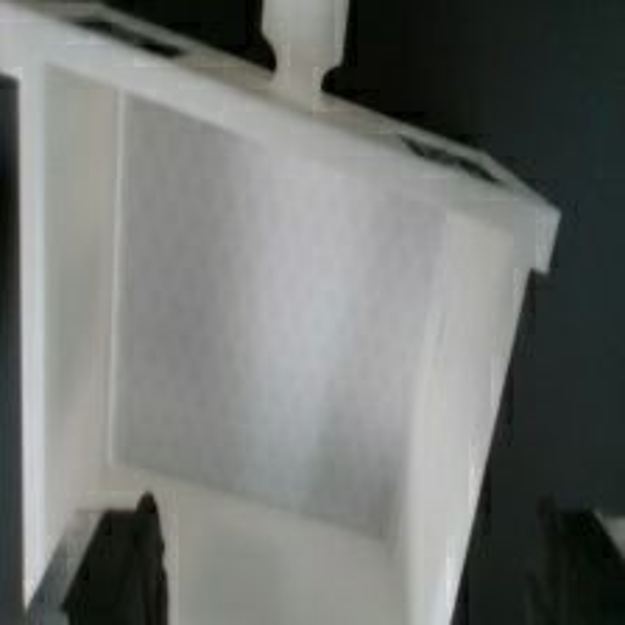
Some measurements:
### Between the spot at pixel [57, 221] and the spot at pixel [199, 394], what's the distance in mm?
55 mm

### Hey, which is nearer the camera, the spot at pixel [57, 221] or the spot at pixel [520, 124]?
the spot at pixel [57, 221]

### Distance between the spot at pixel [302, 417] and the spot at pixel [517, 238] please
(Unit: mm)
76 mm

